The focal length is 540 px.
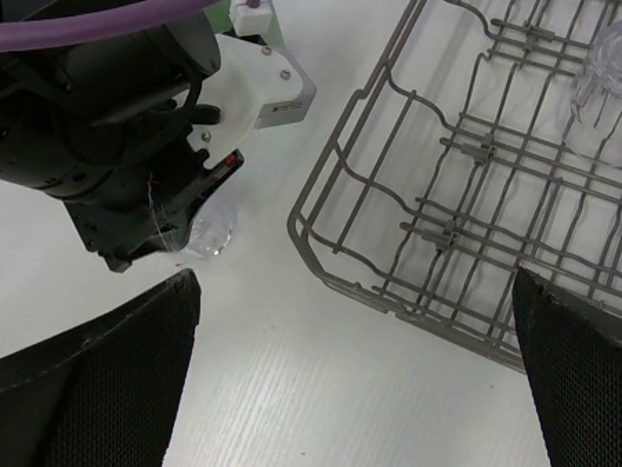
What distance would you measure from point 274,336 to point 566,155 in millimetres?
281

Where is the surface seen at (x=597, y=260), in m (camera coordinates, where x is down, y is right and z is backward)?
(0.021, 0.219, -0.395)

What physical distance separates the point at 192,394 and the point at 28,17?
33.5 cm

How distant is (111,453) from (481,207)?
14.76 inches

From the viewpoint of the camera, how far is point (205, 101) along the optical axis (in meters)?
0.285

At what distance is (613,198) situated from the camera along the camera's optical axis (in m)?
0.402

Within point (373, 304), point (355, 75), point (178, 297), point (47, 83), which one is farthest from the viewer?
point (355, 75)

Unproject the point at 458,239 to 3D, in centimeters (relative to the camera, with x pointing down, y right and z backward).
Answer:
(0.5, 11.7, -42.0)

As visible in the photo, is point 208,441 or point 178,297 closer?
point 178,297

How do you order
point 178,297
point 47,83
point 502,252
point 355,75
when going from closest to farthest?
point 178,297 < point 47,83 < point 502,252 < point 355,75

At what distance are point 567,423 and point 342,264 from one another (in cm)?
34.1

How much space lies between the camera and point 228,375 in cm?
44.4

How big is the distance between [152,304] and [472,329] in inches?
12.43

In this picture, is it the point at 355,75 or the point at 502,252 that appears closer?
the point at 502,252

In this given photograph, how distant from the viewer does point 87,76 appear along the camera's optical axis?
0.199 m

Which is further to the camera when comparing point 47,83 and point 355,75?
point 355,75

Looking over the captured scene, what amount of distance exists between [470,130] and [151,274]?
30.5cm

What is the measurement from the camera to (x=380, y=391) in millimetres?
410

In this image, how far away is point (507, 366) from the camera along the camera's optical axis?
1.267 feet

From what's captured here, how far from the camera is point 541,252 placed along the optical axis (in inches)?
16.02

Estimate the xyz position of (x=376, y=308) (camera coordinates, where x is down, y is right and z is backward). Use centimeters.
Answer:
(5.9, 5.2, -42.3)

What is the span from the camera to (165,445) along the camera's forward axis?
5.07 inches

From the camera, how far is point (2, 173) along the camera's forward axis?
228 mm
